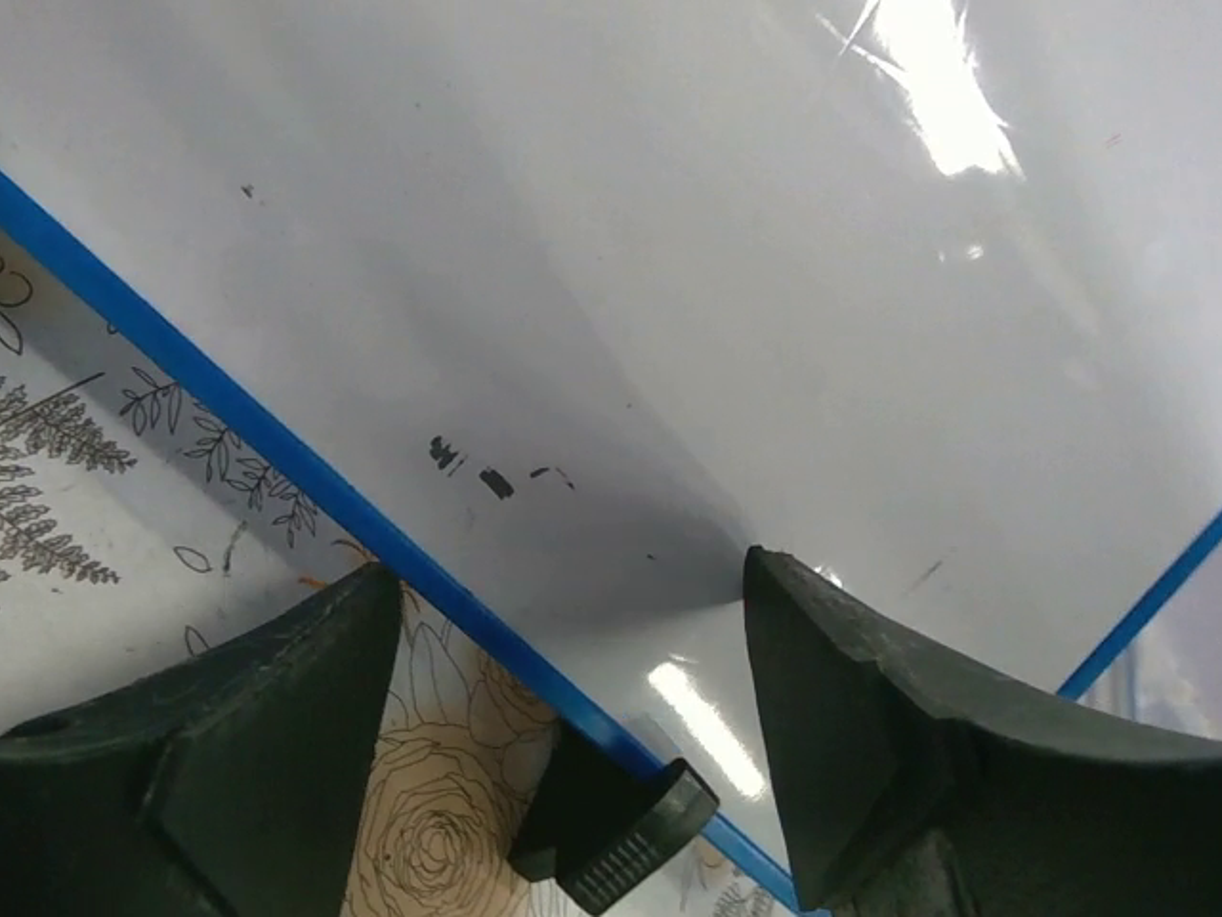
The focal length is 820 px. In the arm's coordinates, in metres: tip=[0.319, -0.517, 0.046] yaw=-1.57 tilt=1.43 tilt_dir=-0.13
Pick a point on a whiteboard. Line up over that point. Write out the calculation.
Whiteboard: at (894, 277)
Where the gripper would land: (568, 570)
Offset right in the picture ≈ 0.031 m
Offset up in the picture ≈ 0.051 m
Picture right, in the arm's axes = (cos(yaw), sin(yaw)) = (cos(-1.57), sin(-1.57)) = (0.001, -1.000)
Picture up, in the arm's axes = (-sin(yaw), cos(yaw)) = (1.000, 0.001)
Move = offset right × picture right + offset up × picture up = 0.031 × (0.001, -1.000) + 0.051 × (1.000, 0.001) = (0.051, -0.031) m
Goal = tip + move = (0.319, -0.517) + (0.051, -0.031) = (0.370, -0.548) m
Length of the move = √(0.051² + (-0.031)²) = 0.060 m
Lined up before the move (within 0.02 m)? 0.060 ≥ 0.02, so no
